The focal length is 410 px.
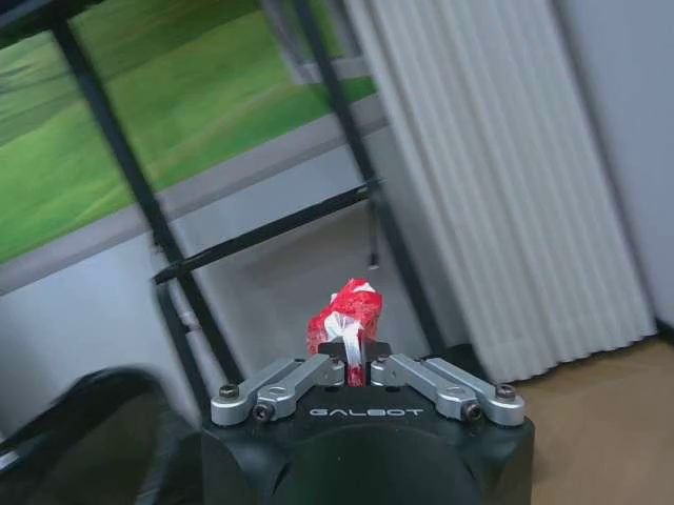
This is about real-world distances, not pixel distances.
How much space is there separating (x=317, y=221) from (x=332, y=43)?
1.450ft

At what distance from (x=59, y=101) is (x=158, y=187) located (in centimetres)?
34.5

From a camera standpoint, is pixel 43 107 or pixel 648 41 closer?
pixel 648 41

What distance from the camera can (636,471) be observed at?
2.257ft

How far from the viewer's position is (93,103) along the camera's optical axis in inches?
37.46

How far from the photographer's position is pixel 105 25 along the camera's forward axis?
1.046 meters

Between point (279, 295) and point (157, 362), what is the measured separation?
1.466 feet

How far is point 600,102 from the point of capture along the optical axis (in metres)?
0.836

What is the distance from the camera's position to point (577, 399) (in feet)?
2.904

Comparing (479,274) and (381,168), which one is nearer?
(479,274)

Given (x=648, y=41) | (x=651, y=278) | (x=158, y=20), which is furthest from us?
(x=158, y=20)

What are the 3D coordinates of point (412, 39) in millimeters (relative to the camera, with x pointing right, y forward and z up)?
(169, 855, 451)

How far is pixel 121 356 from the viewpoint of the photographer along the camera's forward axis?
4.163 ft

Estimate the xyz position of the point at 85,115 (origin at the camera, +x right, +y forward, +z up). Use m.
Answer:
(-0.661, 1.104, 0.379)

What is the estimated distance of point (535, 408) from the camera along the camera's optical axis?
0.907 m

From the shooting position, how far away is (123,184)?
3.737 feet

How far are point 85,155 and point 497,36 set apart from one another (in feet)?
3.518

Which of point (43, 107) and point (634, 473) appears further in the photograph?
point (43, 107)

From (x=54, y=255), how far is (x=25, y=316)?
23.5 centimetres

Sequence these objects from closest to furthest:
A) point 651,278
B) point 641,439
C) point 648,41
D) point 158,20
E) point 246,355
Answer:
1. point 648,41
2. point 641,439
3. point 651,278
4. point 158,20
5. point 246,355

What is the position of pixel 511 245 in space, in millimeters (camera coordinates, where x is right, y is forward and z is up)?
(408, 932, 22)

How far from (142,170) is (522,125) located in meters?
0.875

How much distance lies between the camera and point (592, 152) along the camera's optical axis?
86.8 cm
